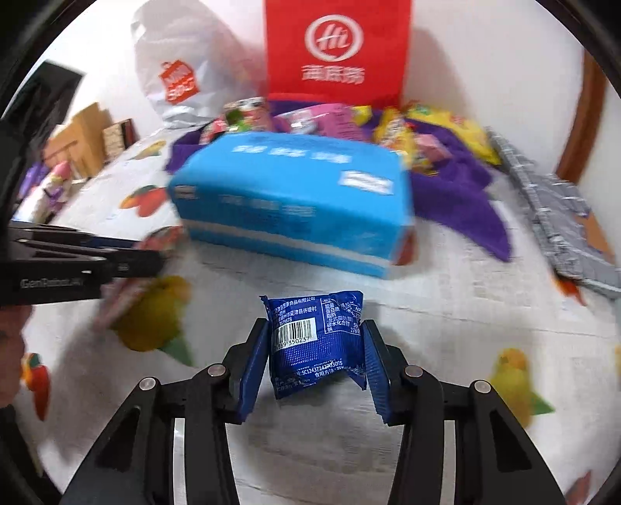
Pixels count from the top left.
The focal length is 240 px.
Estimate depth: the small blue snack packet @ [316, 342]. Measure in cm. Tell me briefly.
Somewhere near 10.1 cm.

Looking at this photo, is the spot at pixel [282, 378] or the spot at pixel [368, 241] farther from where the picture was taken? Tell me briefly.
the spot at pixel [368, 241]

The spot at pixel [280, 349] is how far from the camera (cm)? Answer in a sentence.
The spot at pixel [280, 349] sits about 10.3 cm away.

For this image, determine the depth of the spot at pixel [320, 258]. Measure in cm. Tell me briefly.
15.4 cm from the camera.

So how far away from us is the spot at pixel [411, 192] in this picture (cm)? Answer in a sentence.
I'd say 18.7 cm.

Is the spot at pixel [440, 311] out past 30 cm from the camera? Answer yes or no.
no

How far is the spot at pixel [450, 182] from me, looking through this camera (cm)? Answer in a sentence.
I'd estimate 17.1 cm.

